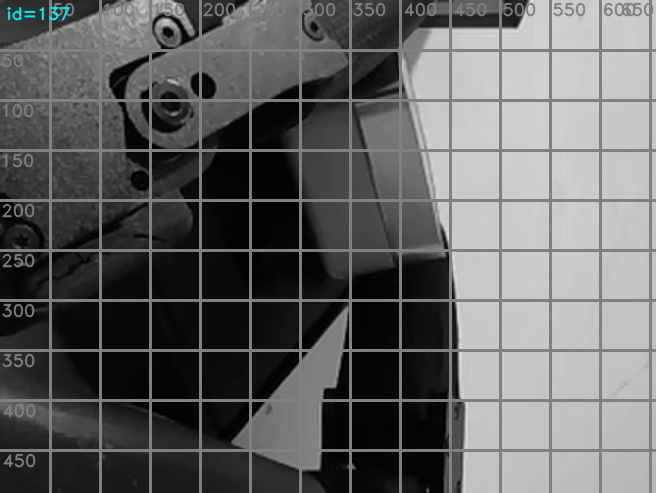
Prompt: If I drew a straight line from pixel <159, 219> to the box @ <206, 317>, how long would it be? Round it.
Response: About 0.06 meters

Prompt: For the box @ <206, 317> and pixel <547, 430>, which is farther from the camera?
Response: Pixel <547, 430>

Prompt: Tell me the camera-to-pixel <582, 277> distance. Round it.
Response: About 0.41 meters

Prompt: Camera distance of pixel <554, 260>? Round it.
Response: About 0.38 meters

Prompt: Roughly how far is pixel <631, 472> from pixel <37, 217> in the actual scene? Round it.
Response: About 0.51 meters

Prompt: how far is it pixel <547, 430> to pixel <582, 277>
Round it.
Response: About 0.07 meters

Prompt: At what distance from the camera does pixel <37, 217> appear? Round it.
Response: About 0.08 meters

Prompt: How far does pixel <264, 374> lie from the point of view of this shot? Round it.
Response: About 0.15 meters

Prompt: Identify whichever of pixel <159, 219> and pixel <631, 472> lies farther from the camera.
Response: Pixel <631, 472>

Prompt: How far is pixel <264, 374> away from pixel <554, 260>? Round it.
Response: About 0.25 meters

